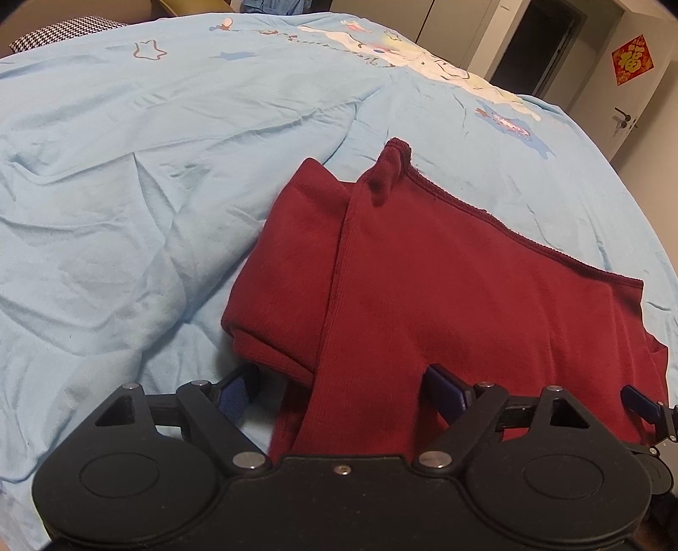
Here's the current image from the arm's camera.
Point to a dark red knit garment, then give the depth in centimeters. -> (445,276), 20.8 cm
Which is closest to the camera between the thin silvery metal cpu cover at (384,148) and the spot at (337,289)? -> can't see any thin silvery metal cpu cover
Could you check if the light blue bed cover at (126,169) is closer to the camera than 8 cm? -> no
